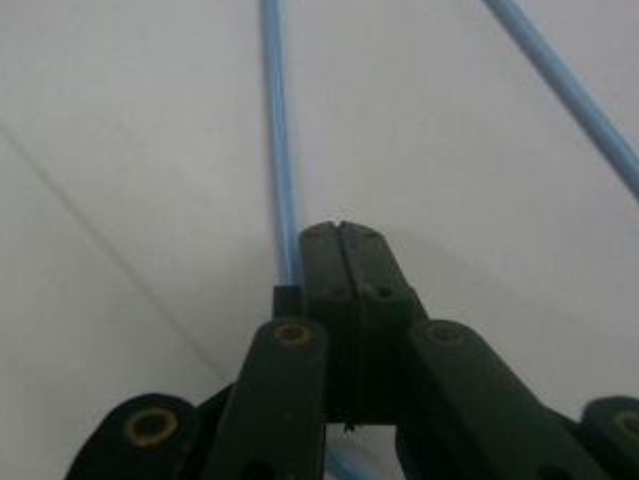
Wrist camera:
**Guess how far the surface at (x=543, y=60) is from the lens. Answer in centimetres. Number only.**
12.7

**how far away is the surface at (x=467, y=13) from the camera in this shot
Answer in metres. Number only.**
0.130

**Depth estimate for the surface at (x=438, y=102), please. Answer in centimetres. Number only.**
12.4

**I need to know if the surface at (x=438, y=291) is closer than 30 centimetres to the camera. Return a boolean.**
true

